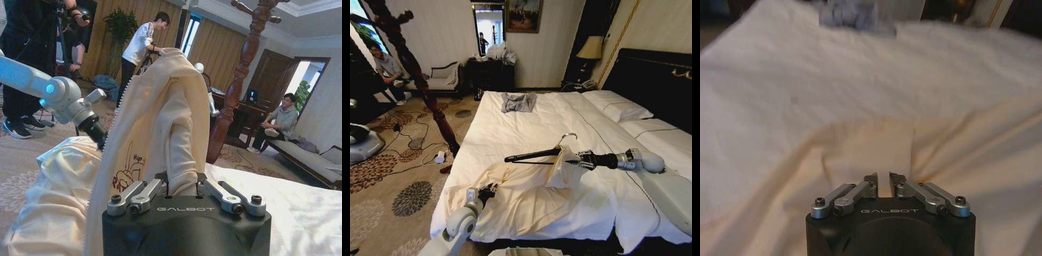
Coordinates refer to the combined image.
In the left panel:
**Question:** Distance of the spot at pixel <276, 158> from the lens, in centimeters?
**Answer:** Approximately 403.6 centimeters.

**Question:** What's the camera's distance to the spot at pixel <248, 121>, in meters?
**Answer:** The camera is 3.895 meters from the spot at pixel <248, 121>.

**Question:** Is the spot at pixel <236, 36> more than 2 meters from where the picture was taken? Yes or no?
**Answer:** Yes.

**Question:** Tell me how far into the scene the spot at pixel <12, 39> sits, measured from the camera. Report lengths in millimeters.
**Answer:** The depth is 1505 millimeters.

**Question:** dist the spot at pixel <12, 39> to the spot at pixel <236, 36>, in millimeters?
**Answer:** Straight line: 4925 millimeters.

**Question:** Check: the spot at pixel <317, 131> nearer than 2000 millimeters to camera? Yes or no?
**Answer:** No.

